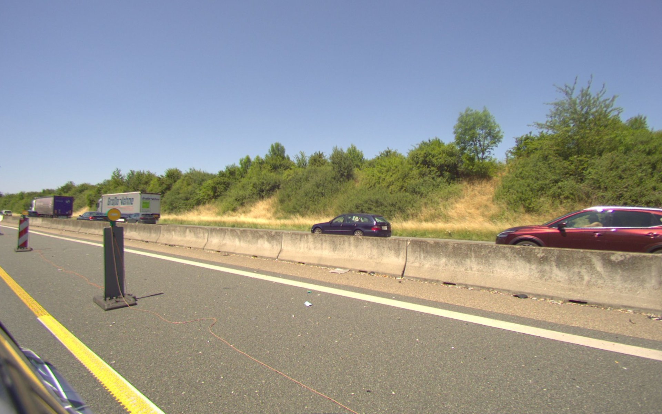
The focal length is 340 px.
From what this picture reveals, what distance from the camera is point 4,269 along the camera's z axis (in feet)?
28.4

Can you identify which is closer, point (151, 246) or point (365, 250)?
point (365, 250)

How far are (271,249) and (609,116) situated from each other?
28134mm

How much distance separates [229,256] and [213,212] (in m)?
44.6

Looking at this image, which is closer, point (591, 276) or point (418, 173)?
point (591, 276)

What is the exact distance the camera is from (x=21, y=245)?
14983mm

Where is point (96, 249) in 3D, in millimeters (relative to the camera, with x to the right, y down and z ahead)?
(-8703, 1611, 13047)

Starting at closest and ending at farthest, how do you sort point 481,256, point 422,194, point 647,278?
point 647,278 → point 481,256 → point 422,194

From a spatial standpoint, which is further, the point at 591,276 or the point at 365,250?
the point at 365,250

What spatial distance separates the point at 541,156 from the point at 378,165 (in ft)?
65.6

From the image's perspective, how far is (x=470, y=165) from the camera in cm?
3177

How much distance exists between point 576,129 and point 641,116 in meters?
6.41

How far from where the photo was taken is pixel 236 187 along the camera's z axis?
52.9 m

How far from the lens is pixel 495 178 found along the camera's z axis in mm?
30648

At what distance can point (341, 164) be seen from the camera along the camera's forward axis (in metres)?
41.5

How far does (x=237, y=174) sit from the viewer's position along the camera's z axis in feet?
224

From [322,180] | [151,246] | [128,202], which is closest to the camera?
[151,246]

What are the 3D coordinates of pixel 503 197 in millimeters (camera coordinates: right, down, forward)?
(13834, -647, 26772)

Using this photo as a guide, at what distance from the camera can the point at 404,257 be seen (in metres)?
7.34

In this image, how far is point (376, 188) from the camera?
112 feet

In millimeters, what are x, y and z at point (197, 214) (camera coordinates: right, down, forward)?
(-20289, 1280, 54475)

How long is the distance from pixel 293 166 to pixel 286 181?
24.0 feet

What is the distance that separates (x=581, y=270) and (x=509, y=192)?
24.1m
